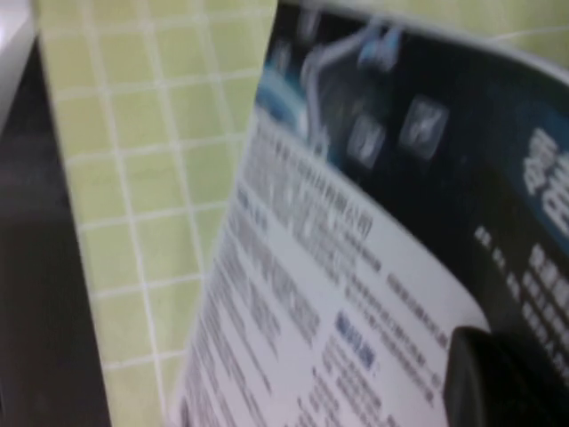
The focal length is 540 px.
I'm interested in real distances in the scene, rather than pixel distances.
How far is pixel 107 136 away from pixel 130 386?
0.565 ft

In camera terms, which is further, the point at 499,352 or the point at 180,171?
the point at 180,171

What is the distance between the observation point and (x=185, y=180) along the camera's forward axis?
0.383 metres

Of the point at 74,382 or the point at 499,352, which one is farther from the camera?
the point at 74,382

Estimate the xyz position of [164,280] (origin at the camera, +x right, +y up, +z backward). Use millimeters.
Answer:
(-77, -42, -370)

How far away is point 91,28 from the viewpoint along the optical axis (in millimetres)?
389

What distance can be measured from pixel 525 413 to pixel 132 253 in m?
0.322

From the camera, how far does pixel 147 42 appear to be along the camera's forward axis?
39.5 cm

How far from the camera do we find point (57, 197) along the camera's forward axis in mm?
370

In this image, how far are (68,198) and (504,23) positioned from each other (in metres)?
0.362

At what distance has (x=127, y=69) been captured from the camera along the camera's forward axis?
0.391 metres

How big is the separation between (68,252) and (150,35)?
16.7cm

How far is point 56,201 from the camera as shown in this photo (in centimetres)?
37.0

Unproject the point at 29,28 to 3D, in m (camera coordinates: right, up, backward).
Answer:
(-0.175, 0.136, -0.382)

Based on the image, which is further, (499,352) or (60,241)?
(60,241)

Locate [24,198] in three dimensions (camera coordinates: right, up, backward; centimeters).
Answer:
(-17.2, 1.5, -36.8)

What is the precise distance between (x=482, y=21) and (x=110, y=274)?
346 millimetres

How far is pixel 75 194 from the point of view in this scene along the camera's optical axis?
0.373 m

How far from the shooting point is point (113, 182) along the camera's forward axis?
0.377 m

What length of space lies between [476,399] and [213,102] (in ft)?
1.112

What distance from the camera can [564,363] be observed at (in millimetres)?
97
